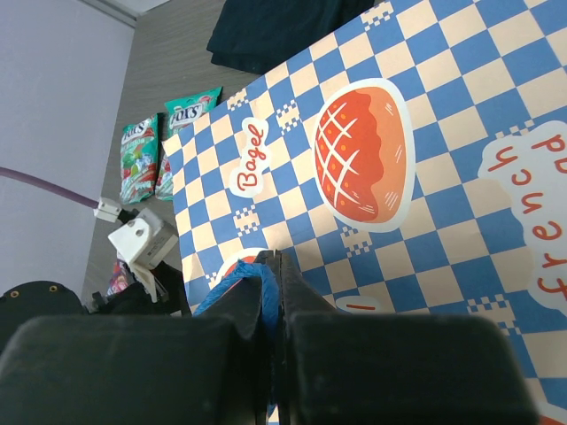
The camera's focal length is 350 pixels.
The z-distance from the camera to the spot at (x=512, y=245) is 11.2 cm.
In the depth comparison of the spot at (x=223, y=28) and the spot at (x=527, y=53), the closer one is the spot at (x=527, y=53).
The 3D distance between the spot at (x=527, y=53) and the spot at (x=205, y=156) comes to 13.8 cm.
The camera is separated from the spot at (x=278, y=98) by 16.2 cm.
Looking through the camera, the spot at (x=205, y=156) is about 17.9 cm away.
